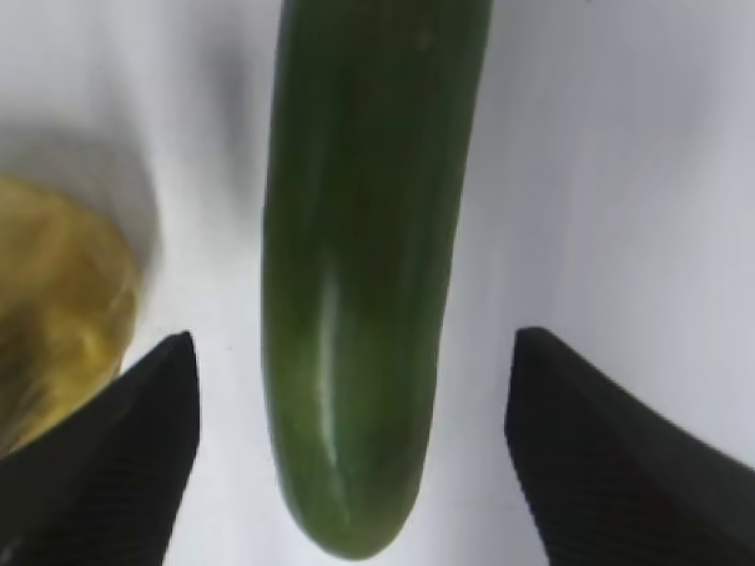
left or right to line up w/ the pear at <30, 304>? left
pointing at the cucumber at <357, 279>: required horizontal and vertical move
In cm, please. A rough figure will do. 0 centimetres right and 1 centimetre up
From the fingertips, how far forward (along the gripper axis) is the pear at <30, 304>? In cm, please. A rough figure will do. approximately 1 centimetre
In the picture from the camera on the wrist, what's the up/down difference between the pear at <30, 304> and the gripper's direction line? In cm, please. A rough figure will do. 1 centimetre up
